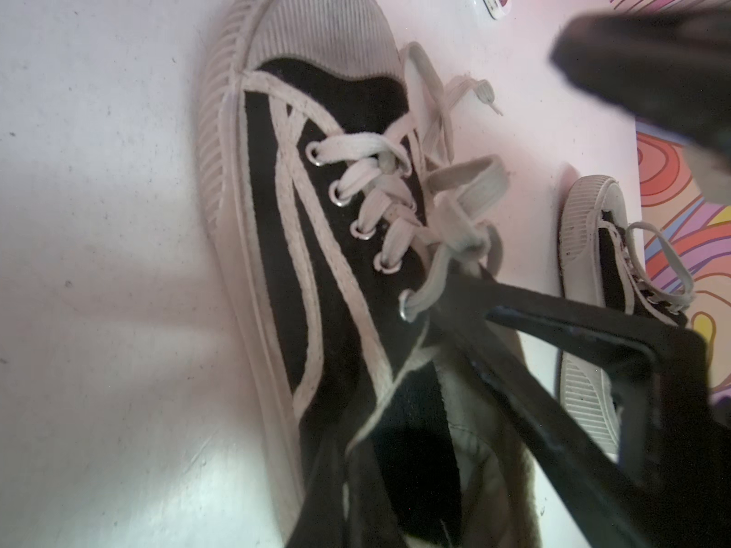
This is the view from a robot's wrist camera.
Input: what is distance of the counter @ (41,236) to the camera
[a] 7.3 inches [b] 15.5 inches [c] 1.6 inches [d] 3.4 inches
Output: [d]
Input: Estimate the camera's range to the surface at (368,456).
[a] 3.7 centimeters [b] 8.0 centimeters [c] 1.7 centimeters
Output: [b]
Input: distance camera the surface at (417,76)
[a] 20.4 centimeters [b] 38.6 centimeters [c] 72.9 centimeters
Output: [a]
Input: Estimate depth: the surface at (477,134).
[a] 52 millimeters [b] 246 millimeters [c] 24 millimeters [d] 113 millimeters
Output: [b]
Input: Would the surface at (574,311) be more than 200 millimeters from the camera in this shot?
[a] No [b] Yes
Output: [a]
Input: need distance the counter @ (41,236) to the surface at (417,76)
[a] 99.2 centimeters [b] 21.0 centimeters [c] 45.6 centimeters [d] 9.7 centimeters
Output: [b]
